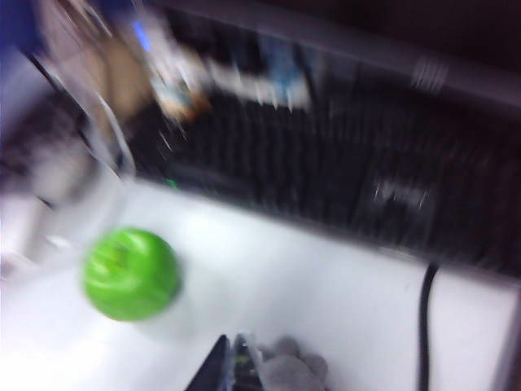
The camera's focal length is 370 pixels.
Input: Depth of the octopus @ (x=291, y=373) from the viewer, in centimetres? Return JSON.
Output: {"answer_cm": 27.6}
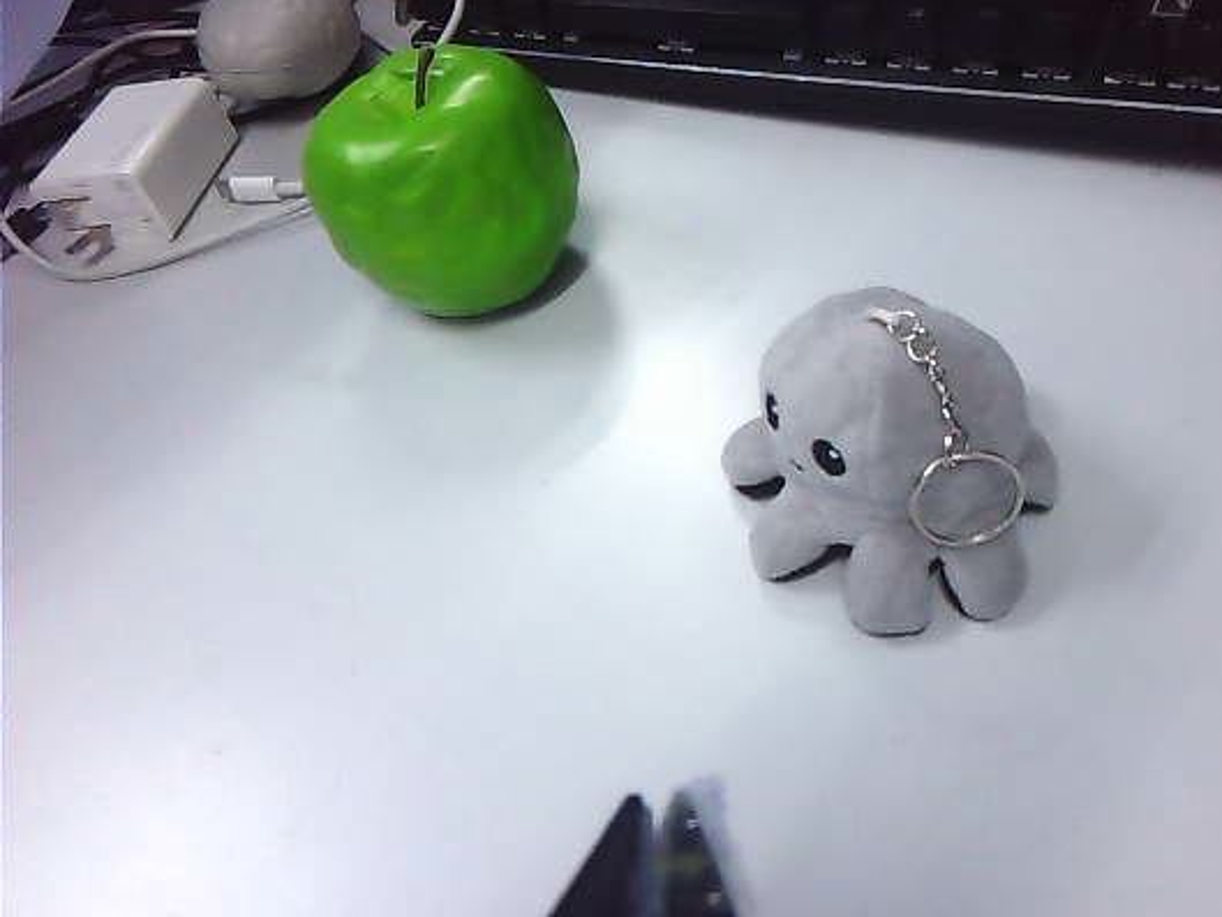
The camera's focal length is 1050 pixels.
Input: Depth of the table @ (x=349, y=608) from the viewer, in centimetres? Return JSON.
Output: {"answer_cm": 27.2}
